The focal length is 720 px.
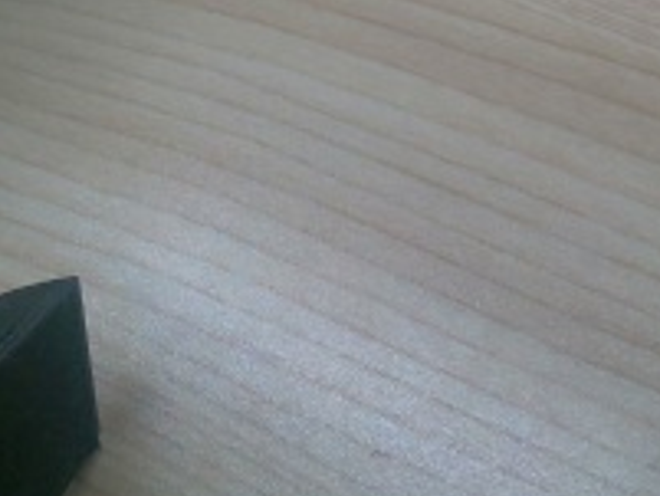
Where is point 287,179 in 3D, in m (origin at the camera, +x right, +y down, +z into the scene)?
(-0.007, -0.011, 0.115)

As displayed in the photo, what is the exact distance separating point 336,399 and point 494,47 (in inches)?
2.71

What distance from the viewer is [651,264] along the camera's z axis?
105 millimetres

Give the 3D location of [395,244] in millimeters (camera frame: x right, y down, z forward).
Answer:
(10, 0, 109)

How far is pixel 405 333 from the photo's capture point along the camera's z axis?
0.10 metres

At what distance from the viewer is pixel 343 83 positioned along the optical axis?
0.12m

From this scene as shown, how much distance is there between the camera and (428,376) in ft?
0.33

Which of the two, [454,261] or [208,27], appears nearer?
[454,261]

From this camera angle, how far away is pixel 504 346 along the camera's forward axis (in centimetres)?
10.1

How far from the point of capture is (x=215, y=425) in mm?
98

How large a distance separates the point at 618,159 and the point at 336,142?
0.151ft

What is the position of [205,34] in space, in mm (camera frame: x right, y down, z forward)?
(-22, -38, 130)

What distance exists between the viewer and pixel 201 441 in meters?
0.10

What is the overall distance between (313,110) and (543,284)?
4.8 cm

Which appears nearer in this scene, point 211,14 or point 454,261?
point 454,261

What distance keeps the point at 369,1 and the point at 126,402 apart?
3.23 inches

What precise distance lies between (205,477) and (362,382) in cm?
2.4

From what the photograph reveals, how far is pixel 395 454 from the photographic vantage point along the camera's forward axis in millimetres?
95

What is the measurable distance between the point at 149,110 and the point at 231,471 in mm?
63

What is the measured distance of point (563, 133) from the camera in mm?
116
